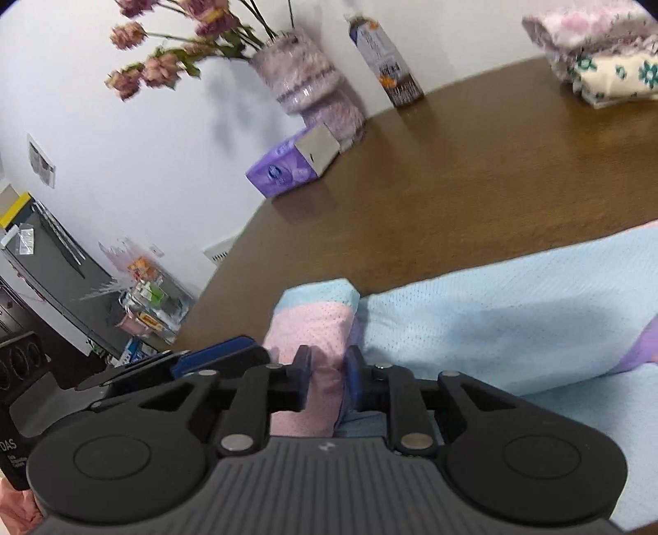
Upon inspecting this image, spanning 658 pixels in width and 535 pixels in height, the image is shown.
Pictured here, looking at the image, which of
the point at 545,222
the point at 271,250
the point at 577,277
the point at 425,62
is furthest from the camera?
the point at 425,62

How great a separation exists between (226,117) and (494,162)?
2.305 feet

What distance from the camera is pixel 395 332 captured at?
173 millimetres

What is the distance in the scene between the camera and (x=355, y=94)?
557 mm

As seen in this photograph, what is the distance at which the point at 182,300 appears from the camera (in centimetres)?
172.1

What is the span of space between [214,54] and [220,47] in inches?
0.74

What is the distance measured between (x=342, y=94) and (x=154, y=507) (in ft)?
2.047

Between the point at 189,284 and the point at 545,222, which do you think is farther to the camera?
the point at 189,284

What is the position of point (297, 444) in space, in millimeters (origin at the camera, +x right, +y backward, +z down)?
(-6, -55, 33)

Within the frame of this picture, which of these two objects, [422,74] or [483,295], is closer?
[483,295]

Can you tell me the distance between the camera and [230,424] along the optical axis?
61mm

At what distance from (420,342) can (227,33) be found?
0.590m

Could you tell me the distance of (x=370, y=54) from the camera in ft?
1.392

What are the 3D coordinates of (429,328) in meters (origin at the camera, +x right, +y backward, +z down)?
(0.055, -0.160, 0.027)

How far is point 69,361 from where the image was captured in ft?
9.263

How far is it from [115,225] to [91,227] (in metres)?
0.403

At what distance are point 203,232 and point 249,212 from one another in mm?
310

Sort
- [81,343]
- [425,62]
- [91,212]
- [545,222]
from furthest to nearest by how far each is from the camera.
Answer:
[81,343] > [91,212] > [425,62] > [545,222]

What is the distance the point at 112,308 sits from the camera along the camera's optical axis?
6.574 feet

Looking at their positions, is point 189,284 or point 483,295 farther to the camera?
point 189,284

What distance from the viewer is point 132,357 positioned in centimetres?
215.3

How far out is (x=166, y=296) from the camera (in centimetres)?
156.5

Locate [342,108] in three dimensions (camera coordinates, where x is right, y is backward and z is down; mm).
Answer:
(27, -514, -319)
